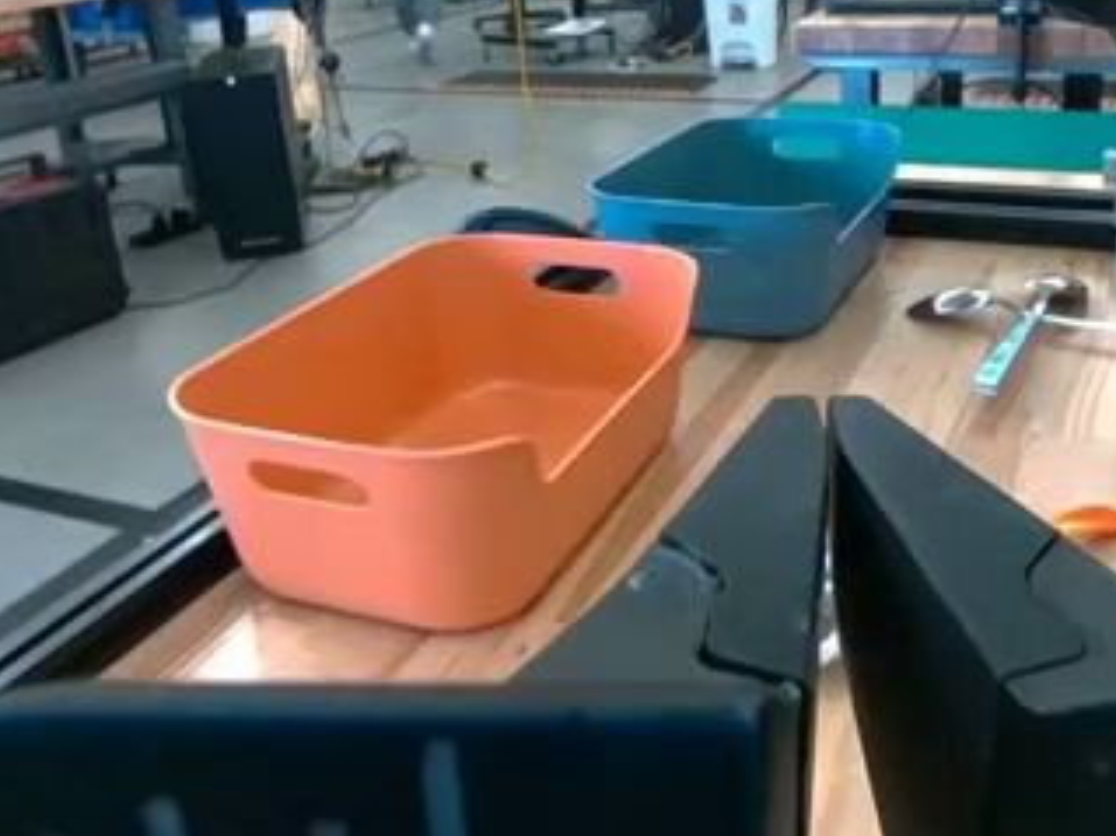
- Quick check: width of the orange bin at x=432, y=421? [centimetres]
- 20.9 cm
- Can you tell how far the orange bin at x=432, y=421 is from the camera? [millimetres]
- 530 mm
